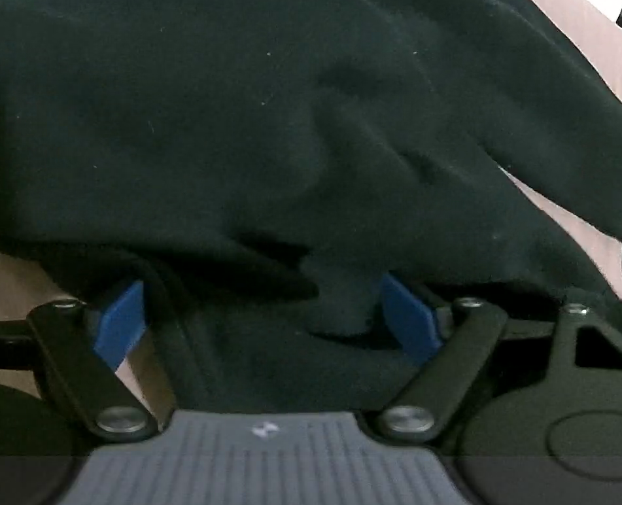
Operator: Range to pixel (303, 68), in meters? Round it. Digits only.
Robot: 0.16
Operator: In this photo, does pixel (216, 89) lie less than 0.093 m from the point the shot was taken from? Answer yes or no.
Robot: no
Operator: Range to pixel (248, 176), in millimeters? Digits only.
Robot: 157
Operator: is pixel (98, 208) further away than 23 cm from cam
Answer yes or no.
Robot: no
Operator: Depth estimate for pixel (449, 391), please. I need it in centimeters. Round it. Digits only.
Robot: 8
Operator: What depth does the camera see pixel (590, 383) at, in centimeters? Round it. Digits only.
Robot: 7
